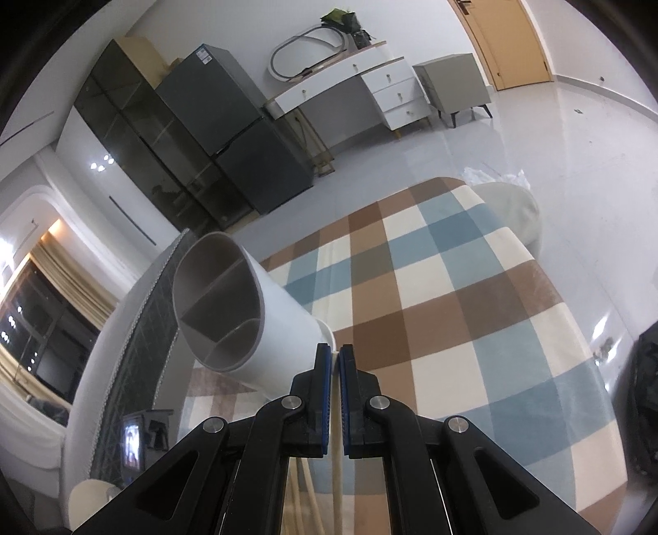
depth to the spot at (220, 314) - 240 millimeters
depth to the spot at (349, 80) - 1568 millimeters
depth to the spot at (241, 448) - 60 millimeters
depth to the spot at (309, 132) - 1797 millimeters
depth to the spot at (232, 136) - 1407 millimeters
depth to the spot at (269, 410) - 73 millimeters
